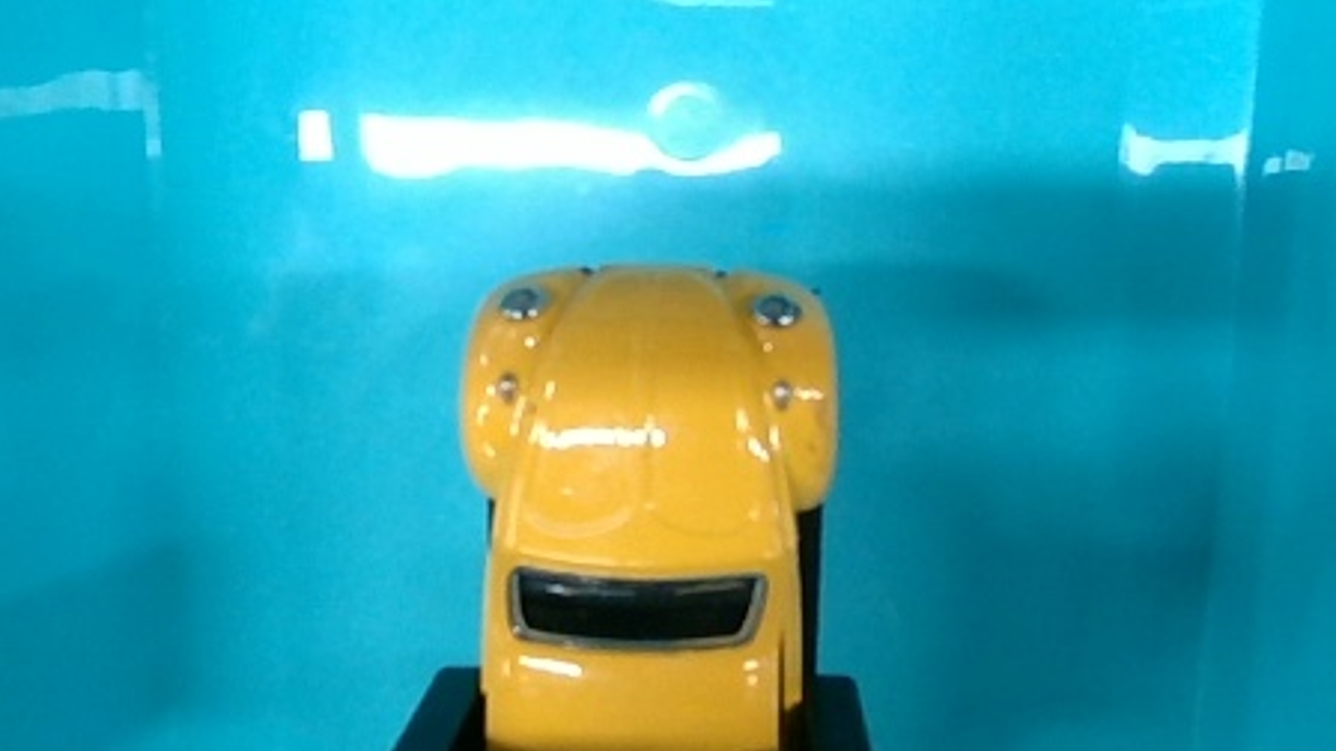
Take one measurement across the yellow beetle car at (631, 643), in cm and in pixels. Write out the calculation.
True size ≈ 3.8 cm
Edge pixels: (484, 643), (806, 643)
Size in the image = 806 - 484 = 322 px
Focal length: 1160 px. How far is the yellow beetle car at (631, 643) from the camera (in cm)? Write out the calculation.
Distance from the camera = focal length × true size / size in the image = 1160 × 3.8 / 322 = 13.7 cm
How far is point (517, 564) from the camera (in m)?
0.136
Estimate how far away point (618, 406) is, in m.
0.137
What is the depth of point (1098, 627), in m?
0.241
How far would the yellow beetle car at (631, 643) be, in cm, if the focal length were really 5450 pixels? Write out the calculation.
Distance from the camera = focal length × true size / size in the image = 5450 × 3.8 / 322 = 64.3 cm
